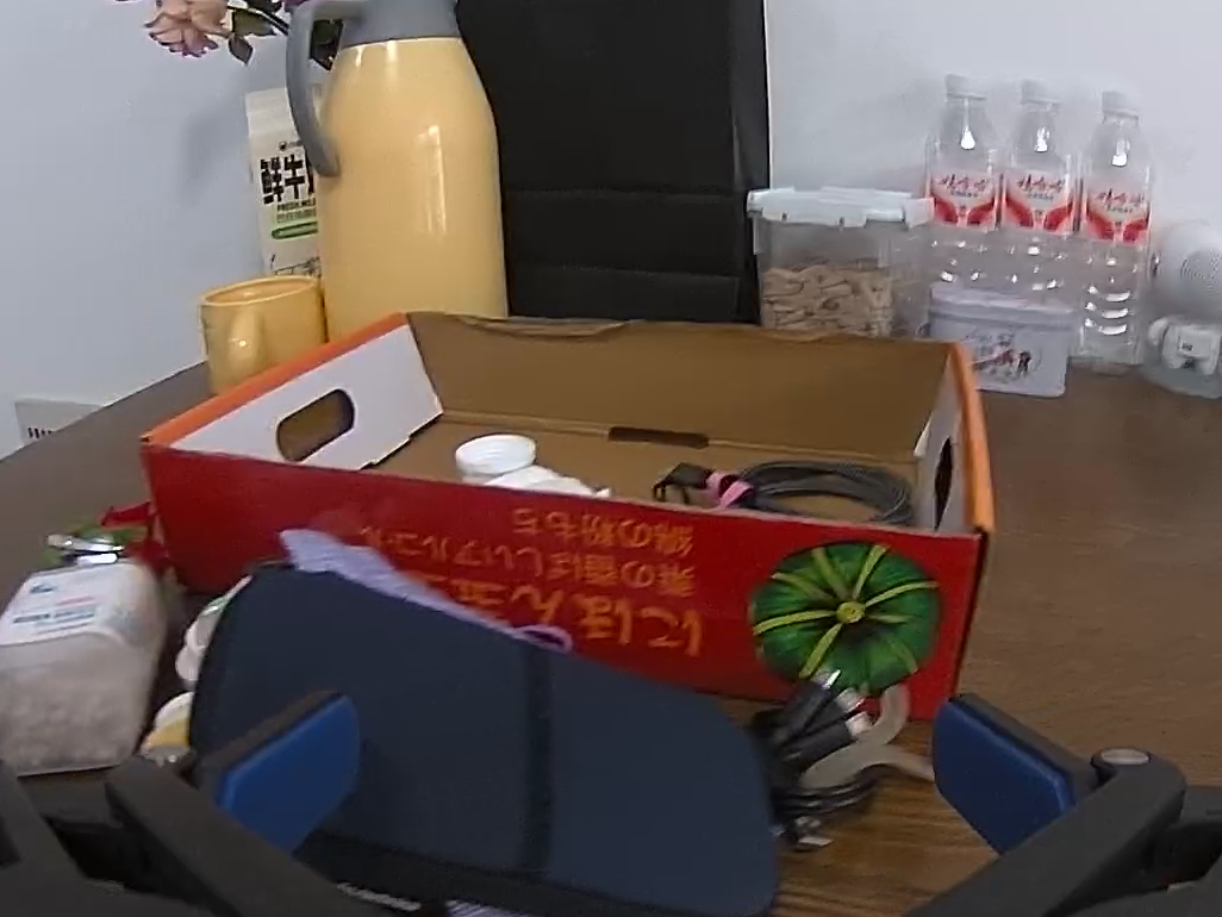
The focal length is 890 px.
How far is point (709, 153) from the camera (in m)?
0.61
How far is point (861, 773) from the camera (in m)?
0.24
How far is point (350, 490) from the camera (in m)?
0.30
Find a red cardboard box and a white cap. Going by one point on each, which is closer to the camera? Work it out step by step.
Red cardboard box: at (729, 600), depth: about 27.3 cm
White cap: at (491, 455), depth: about 44.7 cm
Comparison: 27.3 < 44.7
Closer to the camera: red cardboard box
